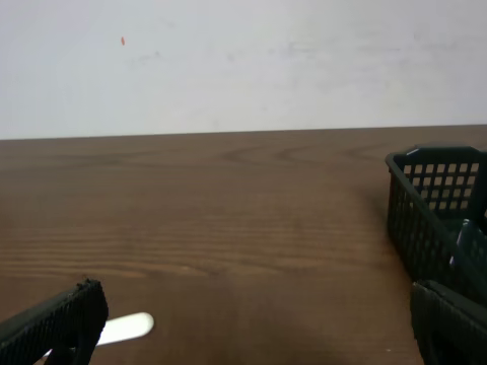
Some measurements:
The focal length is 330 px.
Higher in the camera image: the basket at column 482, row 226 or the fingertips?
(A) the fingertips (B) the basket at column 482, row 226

B

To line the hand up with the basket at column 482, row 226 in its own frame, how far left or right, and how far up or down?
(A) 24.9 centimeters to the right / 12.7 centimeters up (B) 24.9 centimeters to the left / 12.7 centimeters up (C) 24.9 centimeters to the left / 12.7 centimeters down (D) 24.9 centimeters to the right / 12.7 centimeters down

D

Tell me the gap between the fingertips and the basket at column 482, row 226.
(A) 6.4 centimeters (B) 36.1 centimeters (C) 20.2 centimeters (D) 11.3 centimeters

B

